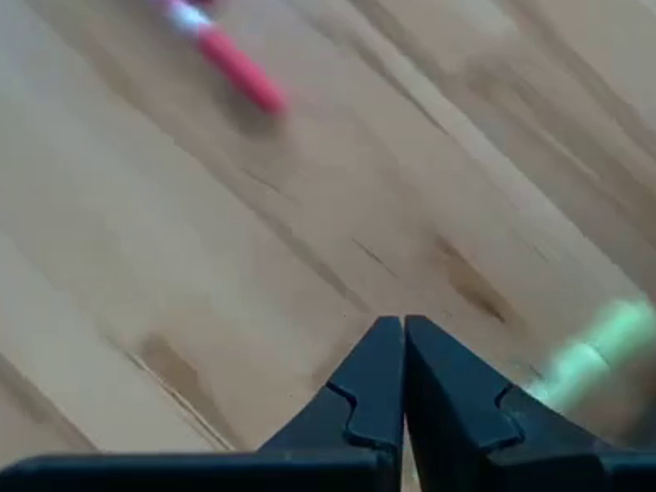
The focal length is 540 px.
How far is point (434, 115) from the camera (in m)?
0.236
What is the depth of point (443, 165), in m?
0.236
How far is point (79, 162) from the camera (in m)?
0.239
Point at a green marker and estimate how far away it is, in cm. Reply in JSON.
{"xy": [621, 334], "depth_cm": 23.4}
